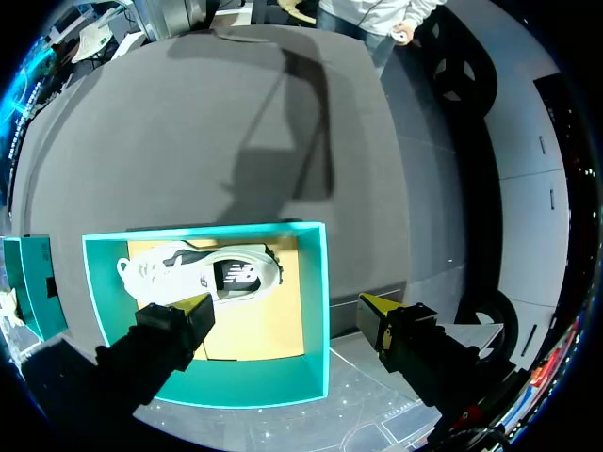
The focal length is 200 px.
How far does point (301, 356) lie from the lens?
36.7 cm

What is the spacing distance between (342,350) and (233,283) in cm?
25.4

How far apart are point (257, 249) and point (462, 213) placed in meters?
2.102

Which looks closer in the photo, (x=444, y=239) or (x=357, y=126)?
(x=357, y=126)

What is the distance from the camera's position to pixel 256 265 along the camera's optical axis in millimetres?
267

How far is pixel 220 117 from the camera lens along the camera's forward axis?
354mm

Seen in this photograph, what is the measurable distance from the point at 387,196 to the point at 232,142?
0.359m

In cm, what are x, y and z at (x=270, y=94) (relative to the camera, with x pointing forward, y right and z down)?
(37.4, -5.3, -29.1)

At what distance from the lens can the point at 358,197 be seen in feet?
1.339

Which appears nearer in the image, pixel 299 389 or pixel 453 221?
pixel 299 389

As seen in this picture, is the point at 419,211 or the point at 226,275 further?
the point at 419,211

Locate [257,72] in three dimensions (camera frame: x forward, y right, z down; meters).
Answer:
(0.368, -0.088, -0.363)

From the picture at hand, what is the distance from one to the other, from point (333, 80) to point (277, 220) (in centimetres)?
38.5

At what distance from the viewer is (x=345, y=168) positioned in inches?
15.88

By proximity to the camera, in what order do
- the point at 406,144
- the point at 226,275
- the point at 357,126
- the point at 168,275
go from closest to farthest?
1. the point at 168,275
2. the point at 226,275
3. the point at 357,126
4. the point at 406,144

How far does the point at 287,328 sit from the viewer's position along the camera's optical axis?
368 millimetres

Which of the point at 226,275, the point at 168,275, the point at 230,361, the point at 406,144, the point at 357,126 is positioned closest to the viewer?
the point at 168,275

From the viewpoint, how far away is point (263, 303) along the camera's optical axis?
361mm

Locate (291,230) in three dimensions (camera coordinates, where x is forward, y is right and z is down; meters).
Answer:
(0.249, -0.004, 0.006)

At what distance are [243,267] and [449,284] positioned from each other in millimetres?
2032

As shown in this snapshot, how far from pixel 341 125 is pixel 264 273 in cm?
35.6

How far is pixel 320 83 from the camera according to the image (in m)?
0.398

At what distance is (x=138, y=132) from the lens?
313mm
